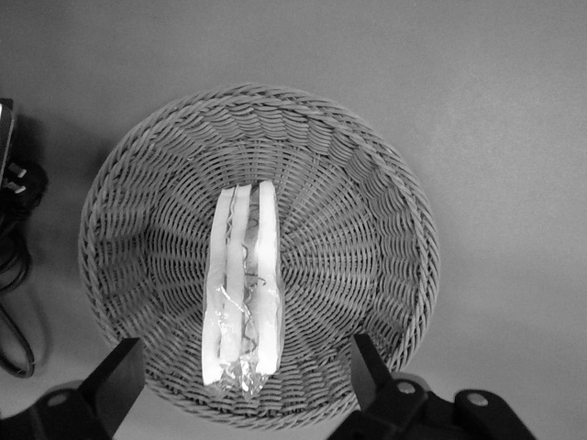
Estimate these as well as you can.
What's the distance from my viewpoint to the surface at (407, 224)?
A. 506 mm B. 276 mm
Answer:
B.
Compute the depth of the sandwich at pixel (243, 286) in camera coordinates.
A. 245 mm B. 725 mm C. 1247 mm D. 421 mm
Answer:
A.
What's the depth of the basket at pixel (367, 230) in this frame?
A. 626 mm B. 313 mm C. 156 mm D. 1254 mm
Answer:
B.
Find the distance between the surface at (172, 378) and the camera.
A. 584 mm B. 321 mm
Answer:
B.
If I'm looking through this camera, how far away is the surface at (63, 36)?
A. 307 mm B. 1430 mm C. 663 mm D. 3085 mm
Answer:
A.
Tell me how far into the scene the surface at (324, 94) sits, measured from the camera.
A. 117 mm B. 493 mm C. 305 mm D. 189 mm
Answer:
C.
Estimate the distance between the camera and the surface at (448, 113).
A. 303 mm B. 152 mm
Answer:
A.
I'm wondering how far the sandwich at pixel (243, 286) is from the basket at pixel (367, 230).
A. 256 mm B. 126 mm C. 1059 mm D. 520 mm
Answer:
B.
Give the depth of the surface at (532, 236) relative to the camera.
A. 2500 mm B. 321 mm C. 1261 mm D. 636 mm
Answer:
B.
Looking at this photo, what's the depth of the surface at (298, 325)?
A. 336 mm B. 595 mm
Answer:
A.
